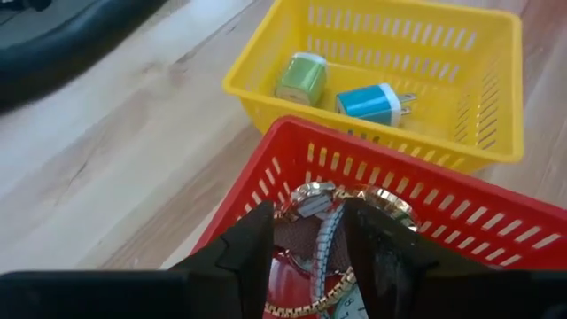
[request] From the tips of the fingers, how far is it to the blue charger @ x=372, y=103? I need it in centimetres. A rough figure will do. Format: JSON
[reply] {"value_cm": 10}
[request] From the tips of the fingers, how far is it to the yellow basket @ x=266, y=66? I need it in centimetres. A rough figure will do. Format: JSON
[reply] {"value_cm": 12}
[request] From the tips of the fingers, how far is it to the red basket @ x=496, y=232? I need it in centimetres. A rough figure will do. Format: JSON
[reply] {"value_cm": 9}
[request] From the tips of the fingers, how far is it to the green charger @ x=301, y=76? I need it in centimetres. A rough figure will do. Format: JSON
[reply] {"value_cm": 12}
